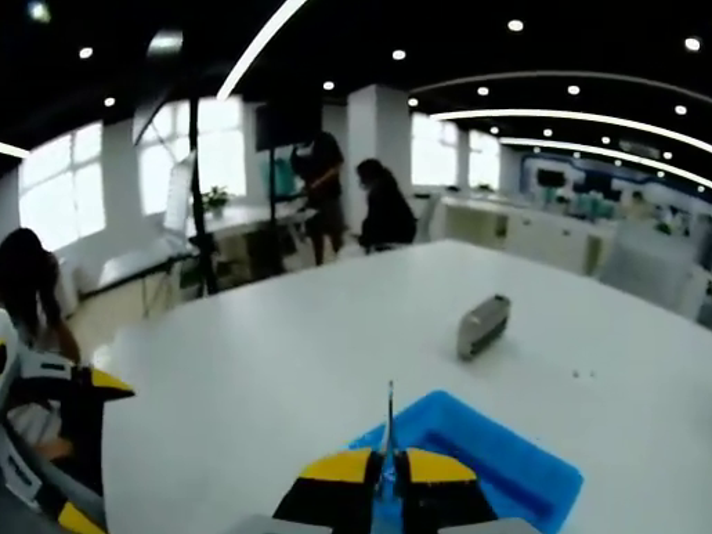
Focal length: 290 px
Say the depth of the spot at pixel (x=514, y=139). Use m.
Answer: Approximately 5.051 m
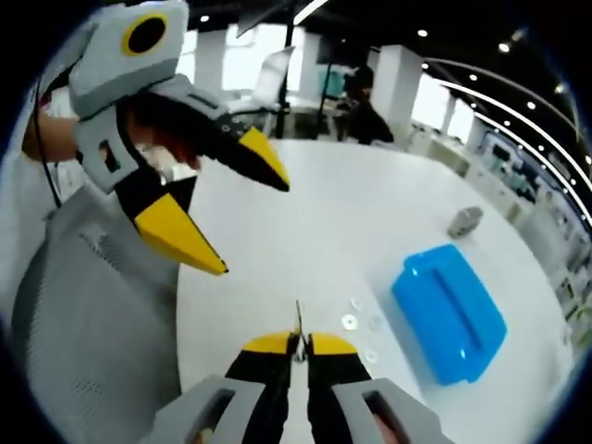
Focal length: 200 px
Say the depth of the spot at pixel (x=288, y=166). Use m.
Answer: Approximately 0.463 m
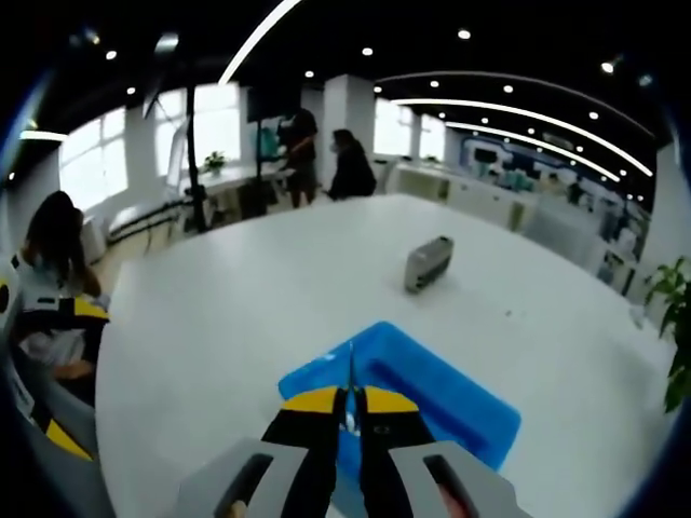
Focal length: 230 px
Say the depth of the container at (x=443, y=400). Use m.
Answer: Approximately 0.181 m
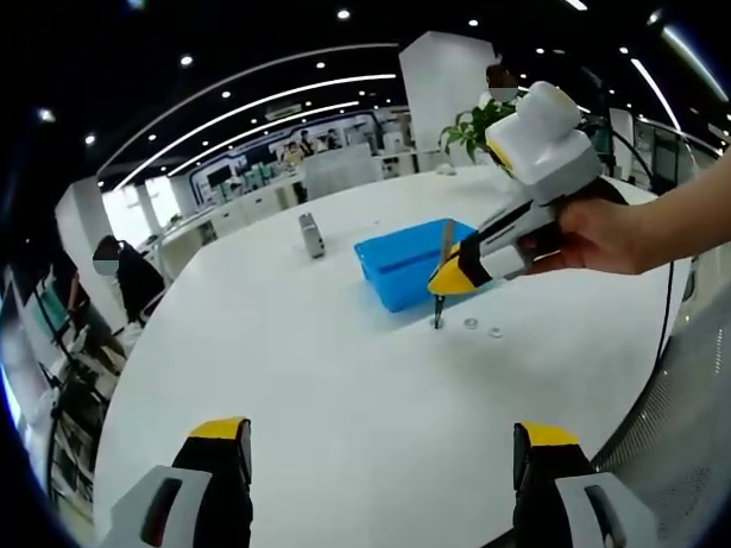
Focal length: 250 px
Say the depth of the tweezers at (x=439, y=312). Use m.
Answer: Approximately 0.262 m
